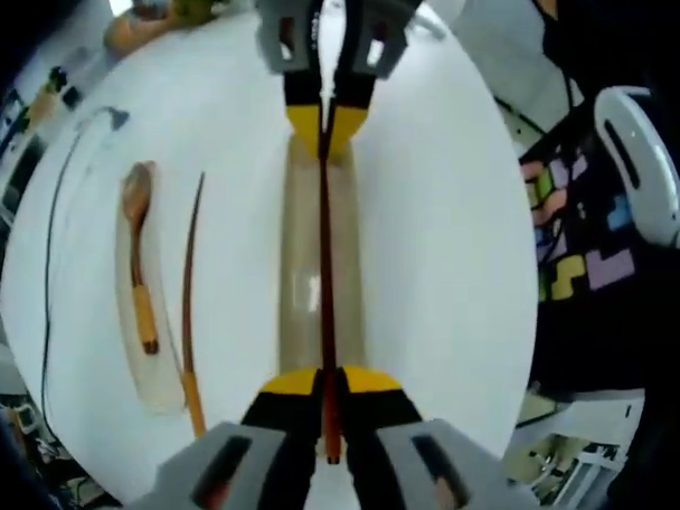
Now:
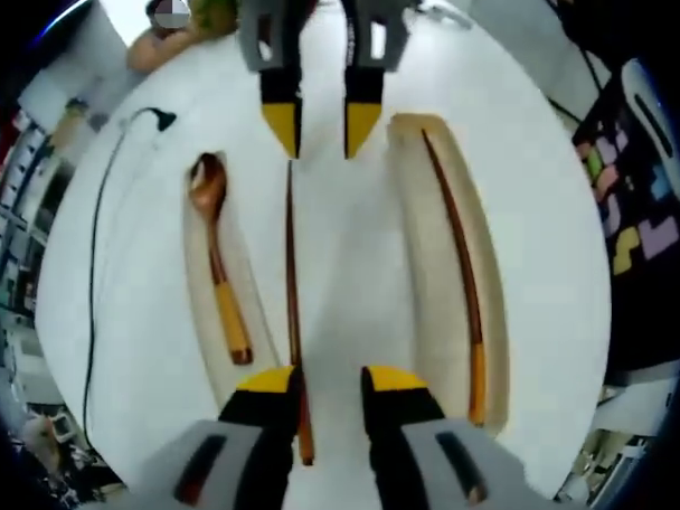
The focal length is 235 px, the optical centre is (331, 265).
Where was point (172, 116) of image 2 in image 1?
[126, 116]
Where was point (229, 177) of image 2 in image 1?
[155, 189]
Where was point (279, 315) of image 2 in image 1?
[177, 317]
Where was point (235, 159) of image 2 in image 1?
[164, 170]
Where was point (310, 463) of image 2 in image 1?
hidden
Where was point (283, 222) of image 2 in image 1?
[188, 234]
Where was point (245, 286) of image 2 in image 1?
[155, 290]
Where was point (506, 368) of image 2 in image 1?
hidden
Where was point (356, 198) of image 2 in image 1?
[250, 215]
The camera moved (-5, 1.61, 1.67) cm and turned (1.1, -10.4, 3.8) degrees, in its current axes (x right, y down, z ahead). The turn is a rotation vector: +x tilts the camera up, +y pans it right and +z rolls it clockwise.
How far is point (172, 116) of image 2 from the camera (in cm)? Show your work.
In image 1: (126, 116)
Lens distortion: too large to triangulate
Depth ≈ 23.5 cm
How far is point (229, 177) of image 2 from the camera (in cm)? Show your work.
In image 1: (155, 189)
Lens distortion: too large to triangulate
Depth ≈ 18.3 cm
